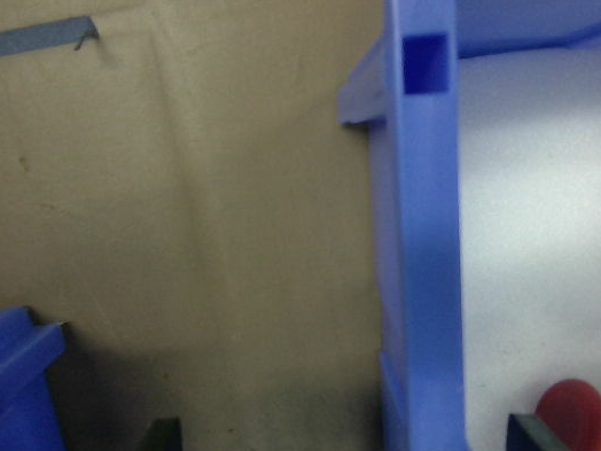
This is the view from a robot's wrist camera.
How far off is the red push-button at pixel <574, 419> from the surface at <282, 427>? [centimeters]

It comes to 12.6 cm.

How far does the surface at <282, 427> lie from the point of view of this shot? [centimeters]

About 25.1 cm from the camera.

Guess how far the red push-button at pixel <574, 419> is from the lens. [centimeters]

Looks like 20.2 cm.

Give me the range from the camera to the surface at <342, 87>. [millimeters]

Estimated at 226 mm.

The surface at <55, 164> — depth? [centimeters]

Approximately 23.2 cm.

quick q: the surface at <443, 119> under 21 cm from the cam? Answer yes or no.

Yes.

